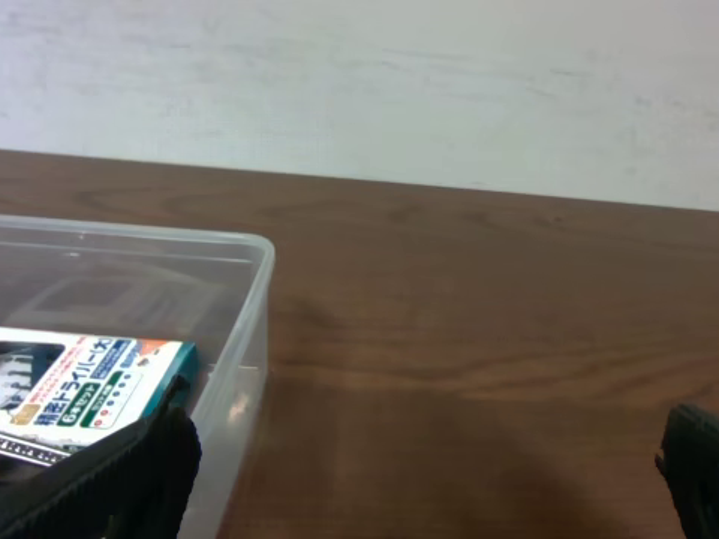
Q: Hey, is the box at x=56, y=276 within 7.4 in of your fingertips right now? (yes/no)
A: no
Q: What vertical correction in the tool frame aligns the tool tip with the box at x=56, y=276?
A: 2.2 in down
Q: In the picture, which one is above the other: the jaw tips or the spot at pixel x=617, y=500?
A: the jaw tips
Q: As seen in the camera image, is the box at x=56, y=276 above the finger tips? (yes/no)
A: yes
